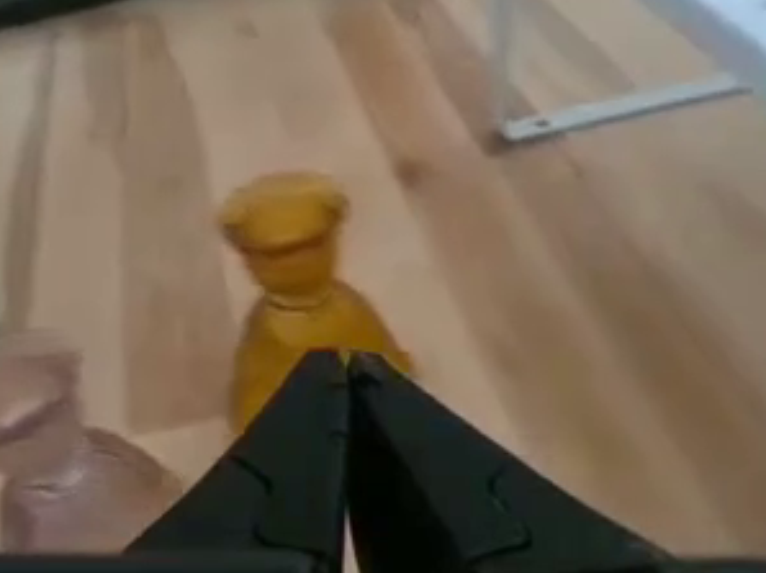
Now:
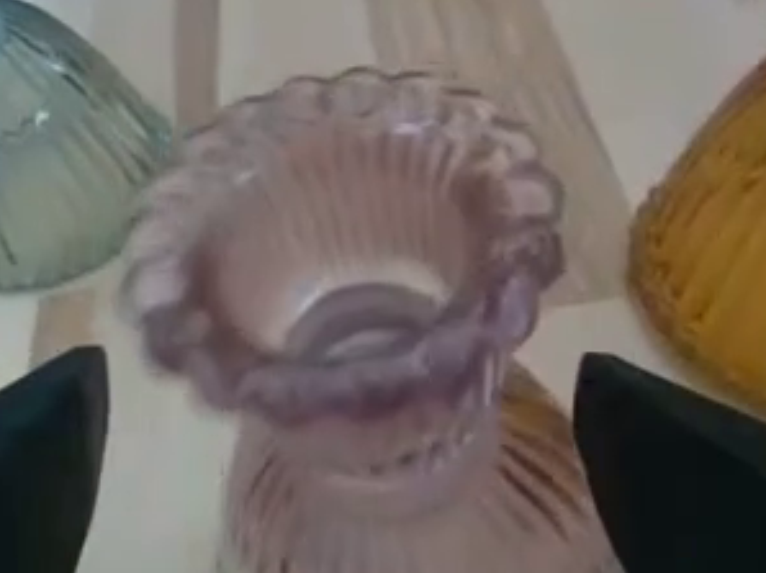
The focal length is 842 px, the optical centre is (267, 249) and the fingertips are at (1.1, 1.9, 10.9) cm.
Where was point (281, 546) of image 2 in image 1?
[12, 523]
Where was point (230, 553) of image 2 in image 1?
out of view
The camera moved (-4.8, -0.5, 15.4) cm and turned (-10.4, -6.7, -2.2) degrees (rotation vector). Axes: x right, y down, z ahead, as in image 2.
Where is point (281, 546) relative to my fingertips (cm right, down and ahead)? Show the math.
Match in image 1: (12, 523)
Lens distortion: small
Corrected for the turn = (12, 523) rotated by (10.4, 6.7, 2.2) degrees = (117, 349)
Disparity in y = 349 - 546 = -197 px
Pixels from centre = 349 - 249 = 100 px
Depth = (focal length * move down - pixels from centre * move ahead) / disparity = (842 * (-0.5) - 100 * 15.4) / (-197) = (-421 - 1540) / (-197) = -1961 / (-197) = 10.0 cm
Right of the camera = (x - centre x) * depth / focal length = (281 - 267) * 10.0 / 842 = 0.2 cm
Down from the camera = (y - centre y) * depth / focal length = (546 - 249) * 10.0 / 842 = 3.5 cm
Offset = (right, down, depth) - fingertips = (0.2, 3.5, 10.0) - (1.1, 1.9, 10.9) = (-0.9, 1.6, -0.9) cm
Between the fingers? maybe
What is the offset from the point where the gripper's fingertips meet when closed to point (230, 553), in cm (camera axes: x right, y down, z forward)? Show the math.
Match in image 1: out of view, so can't triangulate
Estimated depth ≈ 11.7 cm
Right of the camera = (x - centre x) * depth / focal length = (230 - 267) * 11.7 / 842 = -0.5 cm
Down from the camera = (y - centre y) * depth / focal length = (553 - 249) * 11.7 / 842 = 4.2 cm
Offset = (right, down, depth) - fingertips = (-0.5, 4.2, 11.7) - (1.1, 1.9, 10.9) = (-1.6, 2.3, 0.8) cm
Between the fingers? no
